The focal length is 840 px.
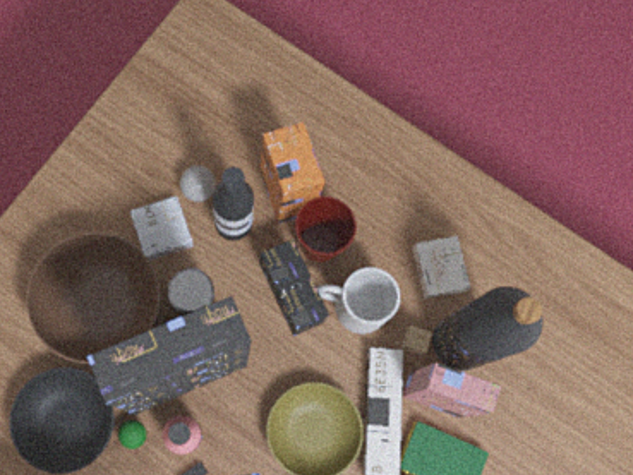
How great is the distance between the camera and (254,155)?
1372 mm

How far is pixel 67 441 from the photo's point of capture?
1.229 m

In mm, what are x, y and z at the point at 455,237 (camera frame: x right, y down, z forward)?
(215, 1, 1341)

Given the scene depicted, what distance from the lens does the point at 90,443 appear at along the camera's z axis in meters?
1.225

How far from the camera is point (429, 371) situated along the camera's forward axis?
3.816 feet

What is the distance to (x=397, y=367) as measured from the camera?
127.2 centimetres

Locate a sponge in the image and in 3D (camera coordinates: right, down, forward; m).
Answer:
(443,460), at (0.185, 0.328, 1.256)

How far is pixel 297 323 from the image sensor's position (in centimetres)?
123.5

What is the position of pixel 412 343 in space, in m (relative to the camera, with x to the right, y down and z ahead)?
(0.143, 0.161, 1.289)

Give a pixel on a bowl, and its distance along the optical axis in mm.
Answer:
(60, 420), 1235 mm

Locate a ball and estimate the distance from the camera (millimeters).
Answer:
(198, 184), 1294 millimeters

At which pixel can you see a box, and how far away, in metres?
[294,287], 1.248 metres

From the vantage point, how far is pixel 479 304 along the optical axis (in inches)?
43.41

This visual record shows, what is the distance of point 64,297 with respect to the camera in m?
1.274
